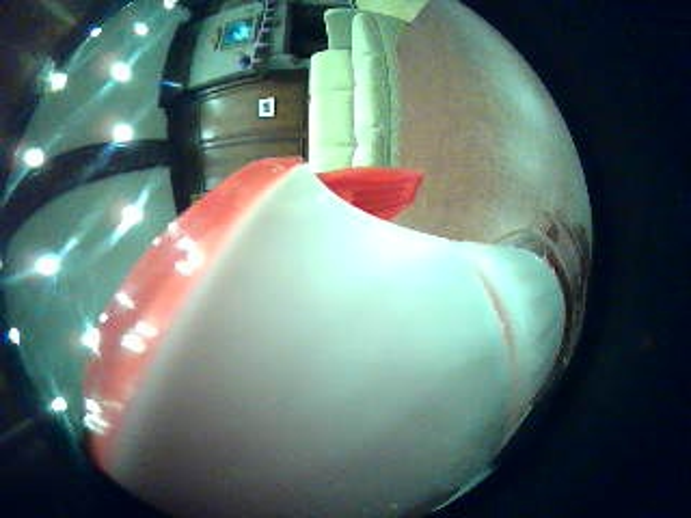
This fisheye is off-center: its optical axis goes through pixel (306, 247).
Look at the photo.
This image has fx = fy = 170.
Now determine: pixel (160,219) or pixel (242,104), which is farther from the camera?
pixel (160,219)
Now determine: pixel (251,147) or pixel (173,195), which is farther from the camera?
pixel (173,195)
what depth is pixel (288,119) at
2.45 m
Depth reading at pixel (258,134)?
2.65 m
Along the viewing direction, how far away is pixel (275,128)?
2.55 m
